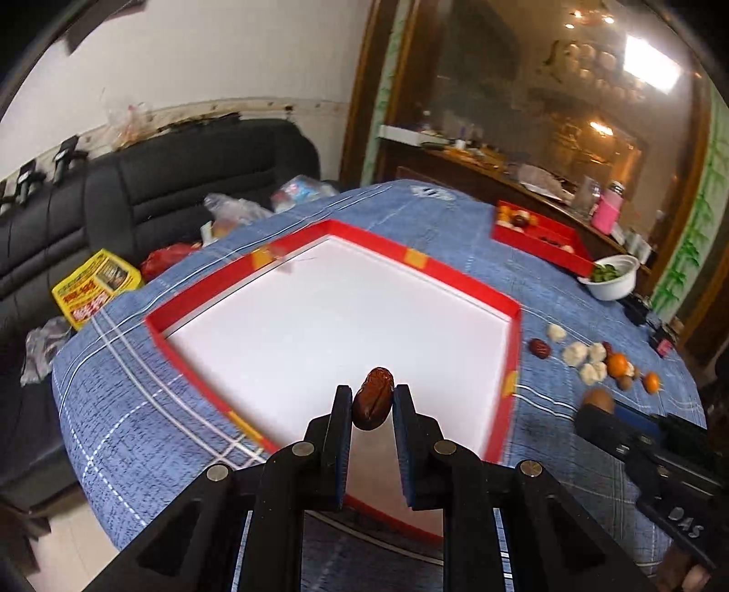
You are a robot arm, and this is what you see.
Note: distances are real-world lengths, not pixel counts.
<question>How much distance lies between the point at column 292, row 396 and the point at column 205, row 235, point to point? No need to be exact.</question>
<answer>808 millimetres</answer>
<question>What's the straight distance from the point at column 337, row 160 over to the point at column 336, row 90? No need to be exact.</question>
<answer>450 millimetres</answer>
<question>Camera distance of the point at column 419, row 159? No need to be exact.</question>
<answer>984 millimetres</answer>
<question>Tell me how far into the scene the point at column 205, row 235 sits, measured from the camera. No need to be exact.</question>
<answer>756 millimetres</answer>
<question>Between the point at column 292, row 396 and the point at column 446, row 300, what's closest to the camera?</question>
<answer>The point at column 292, row 396</answer>
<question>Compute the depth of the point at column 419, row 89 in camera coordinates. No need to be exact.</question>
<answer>943 millimetres</answer>
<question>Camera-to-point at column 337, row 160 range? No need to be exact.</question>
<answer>1447 millimetres</answer>
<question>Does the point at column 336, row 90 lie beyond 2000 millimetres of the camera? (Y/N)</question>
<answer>N</answer>
